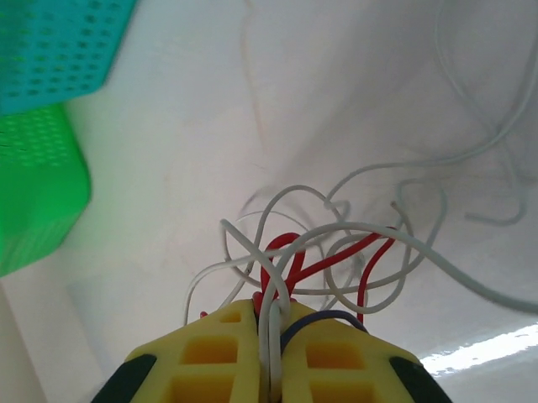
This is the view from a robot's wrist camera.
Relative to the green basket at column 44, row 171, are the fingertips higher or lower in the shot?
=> lower
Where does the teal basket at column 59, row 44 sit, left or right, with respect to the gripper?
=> left
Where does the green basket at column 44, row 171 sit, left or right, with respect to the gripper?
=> left
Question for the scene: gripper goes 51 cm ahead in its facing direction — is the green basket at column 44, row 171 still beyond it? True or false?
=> false
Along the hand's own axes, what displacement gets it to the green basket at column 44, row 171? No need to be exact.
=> left 21 cm, then down 4 cm, then forward 21 cm
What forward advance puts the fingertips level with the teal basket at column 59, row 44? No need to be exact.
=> 17 cm
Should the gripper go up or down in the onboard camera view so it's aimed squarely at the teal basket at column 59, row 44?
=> up
